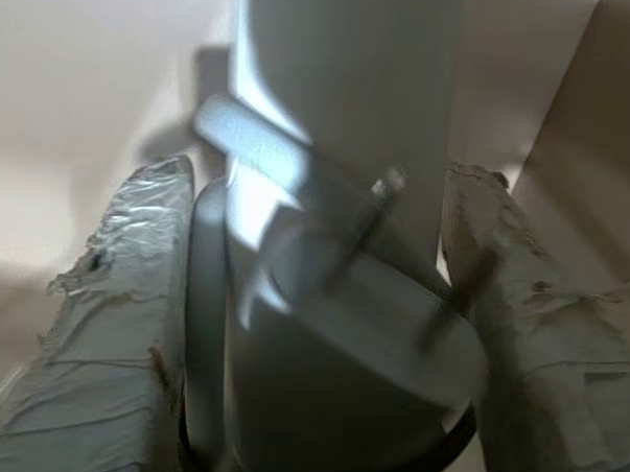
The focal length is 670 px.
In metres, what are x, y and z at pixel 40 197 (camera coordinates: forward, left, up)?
(0.248, 0.105, 0.015)

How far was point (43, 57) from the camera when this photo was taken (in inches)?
8.65

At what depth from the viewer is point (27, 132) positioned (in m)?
0.23

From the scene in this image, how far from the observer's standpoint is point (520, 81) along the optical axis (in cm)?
23.5

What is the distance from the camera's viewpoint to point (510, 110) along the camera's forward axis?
0.800ft

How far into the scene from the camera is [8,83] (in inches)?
8.81

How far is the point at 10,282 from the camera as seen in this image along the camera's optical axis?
0.27 meters

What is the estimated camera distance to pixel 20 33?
0.21 meters

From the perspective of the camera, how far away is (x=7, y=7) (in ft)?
0.69

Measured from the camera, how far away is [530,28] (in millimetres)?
226
